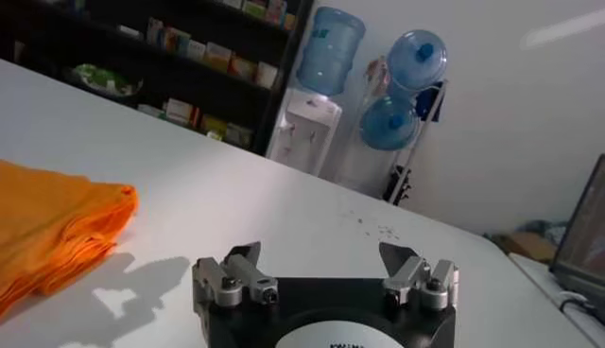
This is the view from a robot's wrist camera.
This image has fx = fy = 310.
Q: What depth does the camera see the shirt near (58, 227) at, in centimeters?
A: 25 centimeters
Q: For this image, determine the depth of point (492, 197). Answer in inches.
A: 79 inches
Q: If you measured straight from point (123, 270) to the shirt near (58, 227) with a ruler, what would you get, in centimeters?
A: 6 centimeters
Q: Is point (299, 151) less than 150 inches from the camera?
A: yep
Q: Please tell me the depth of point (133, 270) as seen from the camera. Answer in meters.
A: 0.27 meters
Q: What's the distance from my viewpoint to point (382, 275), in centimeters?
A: 41 centimeters
